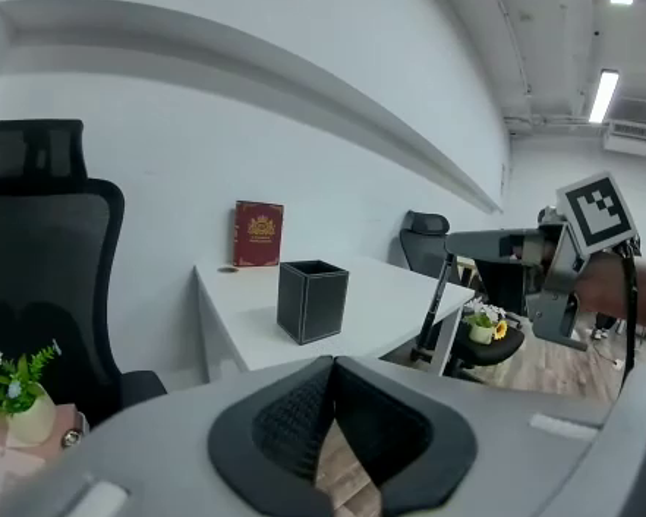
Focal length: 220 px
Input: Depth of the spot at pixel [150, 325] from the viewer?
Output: Approx. 618 mm.
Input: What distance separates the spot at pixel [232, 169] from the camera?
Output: Approx. 684 mm.
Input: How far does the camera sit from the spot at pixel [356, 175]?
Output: Approx. 1045 mm.
